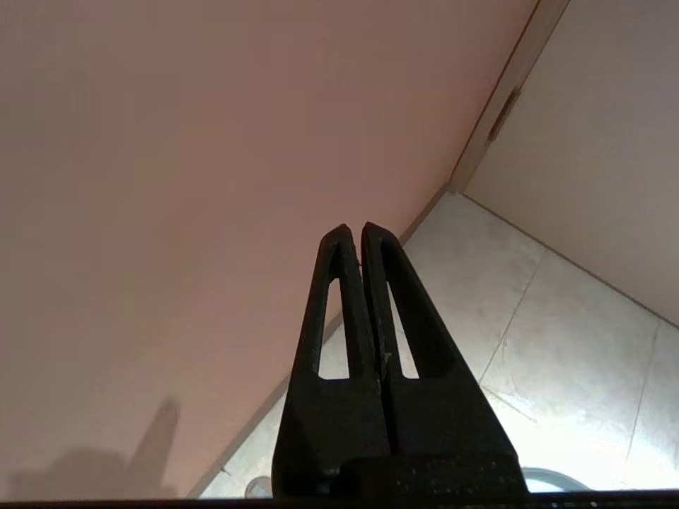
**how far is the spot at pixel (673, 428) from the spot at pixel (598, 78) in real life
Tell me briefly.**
Estimated: 0.737 m.

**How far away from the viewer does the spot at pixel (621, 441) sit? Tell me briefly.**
Maybe 0.936 m.

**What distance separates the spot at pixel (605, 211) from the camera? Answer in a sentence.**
That's 1.109 m.

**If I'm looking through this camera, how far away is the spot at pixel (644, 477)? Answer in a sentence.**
It's 0.899 m away.

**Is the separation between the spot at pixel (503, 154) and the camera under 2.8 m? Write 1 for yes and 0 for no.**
1

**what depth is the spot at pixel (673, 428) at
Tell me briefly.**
About 0.980 m from the camera.

